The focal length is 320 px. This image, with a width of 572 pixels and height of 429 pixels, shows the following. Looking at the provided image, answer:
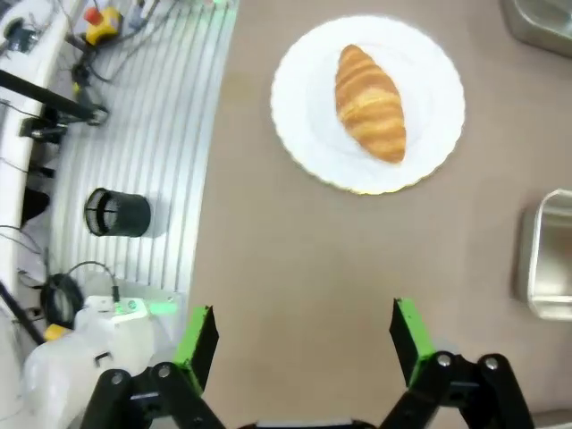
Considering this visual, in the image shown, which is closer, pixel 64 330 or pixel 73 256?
pixel 64 330

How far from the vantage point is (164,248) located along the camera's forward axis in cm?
55.7

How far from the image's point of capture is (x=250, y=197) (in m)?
0.373

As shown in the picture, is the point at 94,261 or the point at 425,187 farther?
the point at 94,261

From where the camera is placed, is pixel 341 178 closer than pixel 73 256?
Yes

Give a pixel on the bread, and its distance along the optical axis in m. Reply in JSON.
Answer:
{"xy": [369, 103], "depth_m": 0.300}

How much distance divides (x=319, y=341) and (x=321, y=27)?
0.378 meters

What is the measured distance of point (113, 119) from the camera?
0.611m

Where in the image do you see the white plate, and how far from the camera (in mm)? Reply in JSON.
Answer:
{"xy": [304, 98], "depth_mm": 358}

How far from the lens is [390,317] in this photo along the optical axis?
329mm

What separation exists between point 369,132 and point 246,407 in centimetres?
35.5

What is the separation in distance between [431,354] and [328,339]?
255 mm

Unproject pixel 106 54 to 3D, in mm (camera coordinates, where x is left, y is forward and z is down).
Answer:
(439, 626, -408)

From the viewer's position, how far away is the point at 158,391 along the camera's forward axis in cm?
9.2

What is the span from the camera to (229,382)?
0.366 m

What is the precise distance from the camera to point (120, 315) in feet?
1.594

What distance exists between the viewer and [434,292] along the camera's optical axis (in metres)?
0.320

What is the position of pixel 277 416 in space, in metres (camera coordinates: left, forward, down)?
(0.011, 0.349, 0.242)

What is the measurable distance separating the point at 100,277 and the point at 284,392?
0.449 m
